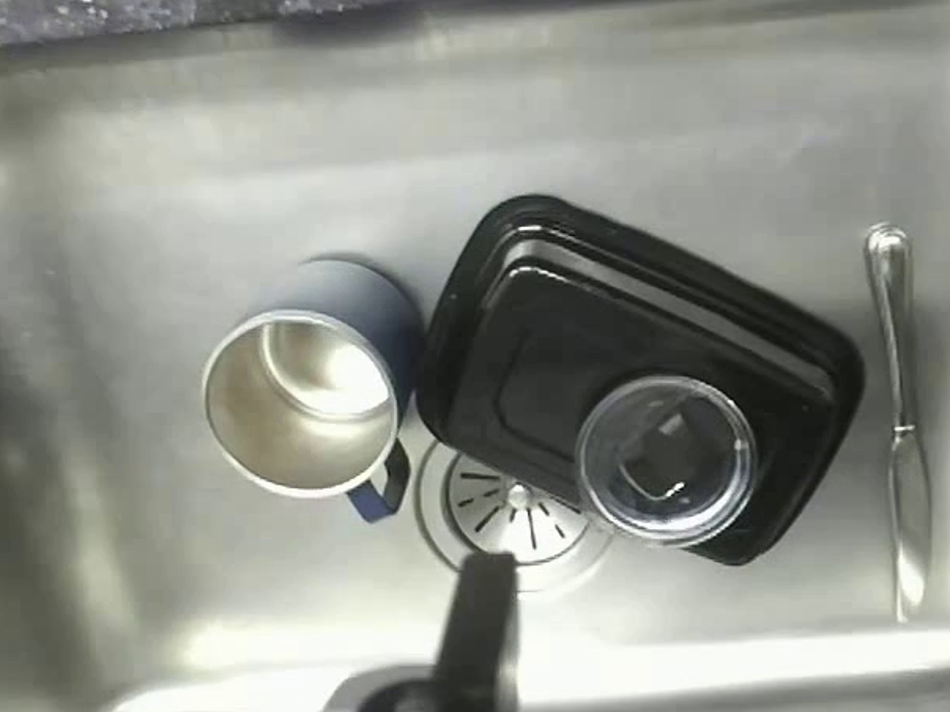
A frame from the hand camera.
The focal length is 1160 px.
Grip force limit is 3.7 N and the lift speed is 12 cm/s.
What is the distance between the knife at pixel (901, 421) and the cup at pixel (377, 307), measured point to point? Report lengths in inches.
about 11.0 inches
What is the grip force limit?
The grip force limit is 3.7 N.
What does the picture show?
A metal sink seen from above holds a blue mug, an upside-down black container with a clear round glass on it, and a table knife.
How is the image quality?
Slightly soft, with bright glare
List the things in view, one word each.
sink, mug, container, glass, knife, drain
